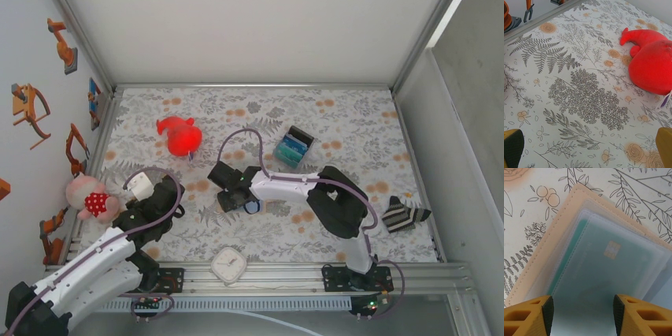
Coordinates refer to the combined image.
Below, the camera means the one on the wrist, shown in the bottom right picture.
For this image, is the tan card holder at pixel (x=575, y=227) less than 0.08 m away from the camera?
no
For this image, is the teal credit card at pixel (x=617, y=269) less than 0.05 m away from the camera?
no
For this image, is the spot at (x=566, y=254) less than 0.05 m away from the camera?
no
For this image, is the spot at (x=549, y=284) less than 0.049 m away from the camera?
no
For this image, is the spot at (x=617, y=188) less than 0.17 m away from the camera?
yes
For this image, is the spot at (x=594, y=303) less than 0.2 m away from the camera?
yes
